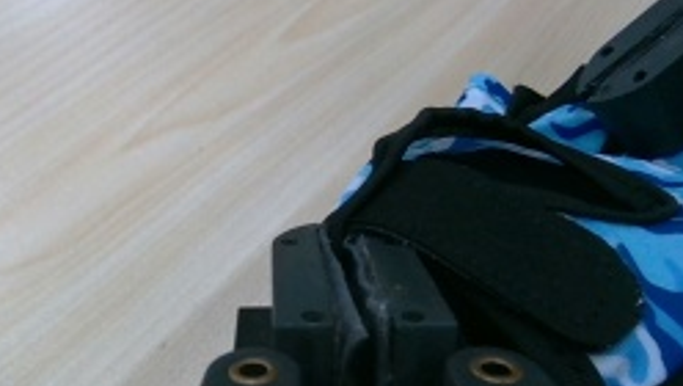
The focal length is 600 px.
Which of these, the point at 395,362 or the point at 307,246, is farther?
the point at 307,246

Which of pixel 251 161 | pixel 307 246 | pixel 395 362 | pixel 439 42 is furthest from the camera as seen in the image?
pixel 439 42

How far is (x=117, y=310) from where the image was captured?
17.2 centimetres

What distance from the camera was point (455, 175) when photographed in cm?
9.8

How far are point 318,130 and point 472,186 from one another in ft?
0.443

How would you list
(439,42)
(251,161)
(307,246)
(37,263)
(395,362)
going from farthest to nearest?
(439,42) → (251,161) → (37,263) → (307,246) → (395,362)

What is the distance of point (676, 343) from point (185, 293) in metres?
0.126

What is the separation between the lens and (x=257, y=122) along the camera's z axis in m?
0.228

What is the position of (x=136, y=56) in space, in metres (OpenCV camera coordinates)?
(-0.088, -0.058, 0.254)

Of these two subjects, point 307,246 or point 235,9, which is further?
point 235,9

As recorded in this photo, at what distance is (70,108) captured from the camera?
0.757 feet

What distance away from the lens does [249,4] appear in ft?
0.922

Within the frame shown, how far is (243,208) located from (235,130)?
0.126 feet

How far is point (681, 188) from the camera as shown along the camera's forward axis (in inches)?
5.05

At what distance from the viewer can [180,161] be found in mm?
213

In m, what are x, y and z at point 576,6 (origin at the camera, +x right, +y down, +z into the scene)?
(0.105, -0.083, 0.284)

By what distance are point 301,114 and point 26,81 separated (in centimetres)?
11.8

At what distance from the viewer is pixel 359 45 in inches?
10.30

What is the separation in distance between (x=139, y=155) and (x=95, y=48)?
0.073m

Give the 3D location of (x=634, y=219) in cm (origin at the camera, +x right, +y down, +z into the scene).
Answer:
(5.6, 0.5, 12.0)

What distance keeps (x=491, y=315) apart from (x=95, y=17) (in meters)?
0.250

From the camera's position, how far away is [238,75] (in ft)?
0.808

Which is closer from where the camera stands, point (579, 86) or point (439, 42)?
point (579, 86)
